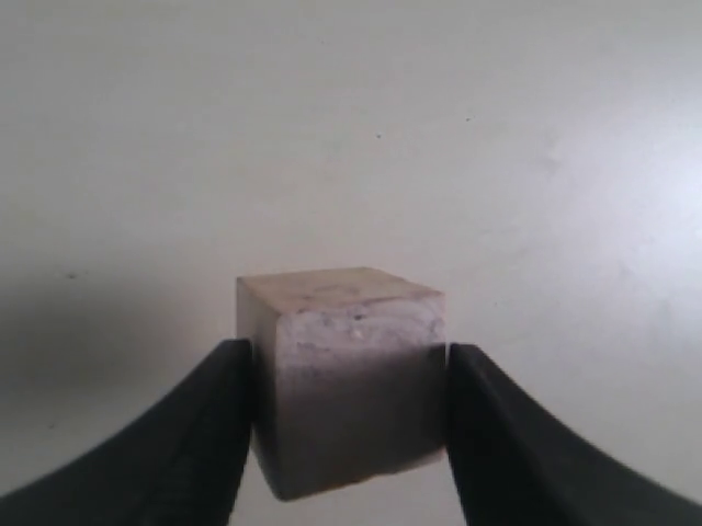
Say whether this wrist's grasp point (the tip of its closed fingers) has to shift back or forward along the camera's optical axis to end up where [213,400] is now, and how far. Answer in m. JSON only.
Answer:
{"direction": "back", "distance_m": 0.030}

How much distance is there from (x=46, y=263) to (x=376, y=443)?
0.105 metres

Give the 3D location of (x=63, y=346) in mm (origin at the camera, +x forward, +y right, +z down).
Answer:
(154, -81, 31)

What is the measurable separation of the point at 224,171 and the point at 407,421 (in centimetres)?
9.8

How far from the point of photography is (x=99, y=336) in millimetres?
158

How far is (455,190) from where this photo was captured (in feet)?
0.681

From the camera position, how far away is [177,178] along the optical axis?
0.165m

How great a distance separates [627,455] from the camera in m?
0.251

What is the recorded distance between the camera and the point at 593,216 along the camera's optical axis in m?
0.238

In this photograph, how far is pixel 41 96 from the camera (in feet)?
0.490

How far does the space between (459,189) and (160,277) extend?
4.45 inches

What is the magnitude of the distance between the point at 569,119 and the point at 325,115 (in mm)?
112

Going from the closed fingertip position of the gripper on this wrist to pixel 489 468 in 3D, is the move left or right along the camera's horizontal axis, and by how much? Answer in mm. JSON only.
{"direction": "right", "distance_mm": 22}

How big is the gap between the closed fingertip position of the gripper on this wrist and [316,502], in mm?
92

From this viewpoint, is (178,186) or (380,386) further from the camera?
(178,186)

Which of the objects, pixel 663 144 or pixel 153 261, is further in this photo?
pixel 663 144

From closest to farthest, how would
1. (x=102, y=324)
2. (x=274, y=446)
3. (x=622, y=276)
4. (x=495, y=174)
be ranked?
(x=274, y=446), (x=102, y=324), (x=495, y=174), (x=622, y=276)

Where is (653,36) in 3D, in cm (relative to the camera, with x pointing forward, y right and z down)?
(25.0, 13.9, -9.3)

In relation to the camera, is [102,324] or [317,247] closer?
[102,324]

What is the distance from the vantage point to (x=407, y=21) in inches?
7.71

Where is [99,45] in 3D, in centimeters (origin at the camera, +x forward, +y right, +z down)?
(15.5, -7.1, -5.5)

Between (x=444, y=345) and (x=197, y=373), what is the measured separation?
50 millimetres

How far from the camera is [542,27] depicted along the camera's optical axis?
0.729ft

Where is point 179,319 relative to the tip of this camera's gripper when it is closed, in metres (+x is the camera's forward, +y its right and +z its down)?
(0.047, -0.054, -0.007)

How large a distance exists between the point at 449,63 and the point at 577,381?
5.76 inches

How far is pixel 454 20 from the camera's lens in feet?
0.671

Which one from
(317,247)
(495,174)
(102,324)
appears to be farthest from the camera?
(495,174)
